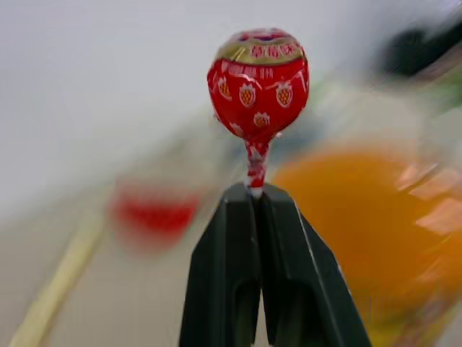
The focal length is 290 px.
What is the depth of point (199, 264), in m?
0.063
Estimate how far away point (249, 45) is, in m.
0.080
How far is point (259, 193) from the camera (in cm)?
8.5
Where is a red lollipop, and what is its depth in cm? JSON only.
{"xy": [259, 82], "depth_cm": 7.5}
